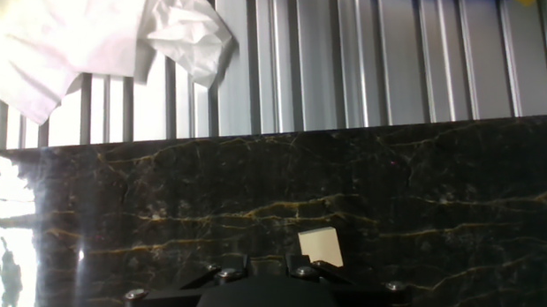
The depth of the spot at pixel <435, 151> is 36cm.
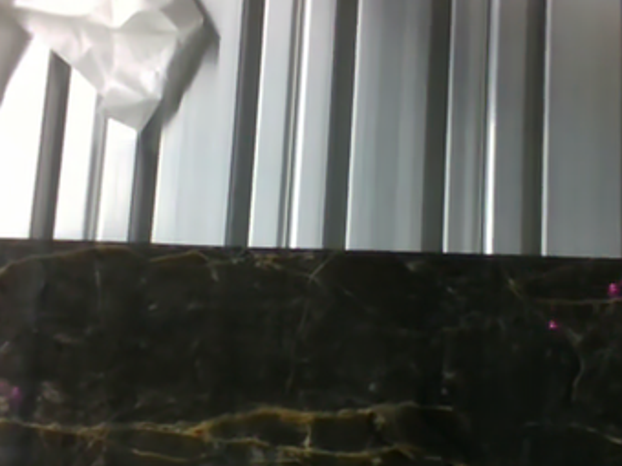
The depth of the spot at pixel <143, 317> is 33cm.
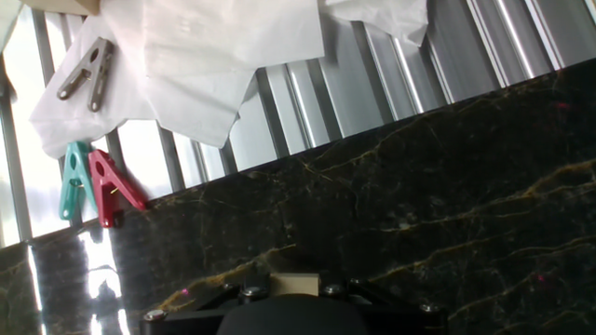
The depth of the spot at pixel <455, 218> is 28cm.
